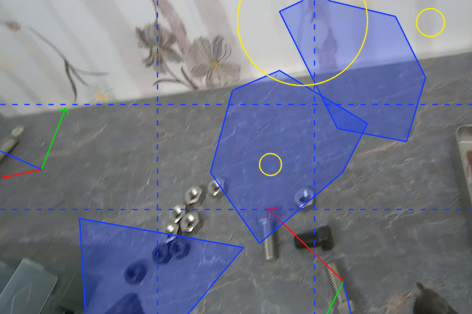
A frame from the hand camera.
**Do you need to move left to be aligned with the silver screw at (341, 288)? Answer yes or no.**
No.

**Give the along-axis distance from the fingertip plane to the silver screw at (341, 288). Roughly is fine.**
137 mm forward.

